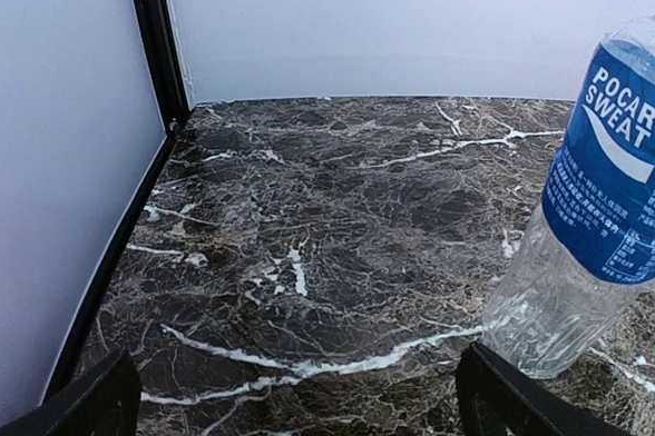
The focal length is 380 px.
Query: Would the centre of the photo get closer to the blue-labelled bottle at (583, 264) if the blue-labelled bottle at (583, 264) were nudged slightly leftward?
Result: yes
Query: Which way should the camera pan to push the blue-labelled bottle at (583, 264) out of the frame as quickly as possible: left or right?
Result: left
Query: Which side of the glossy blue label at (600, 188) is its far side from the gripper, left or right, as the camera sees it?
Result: right
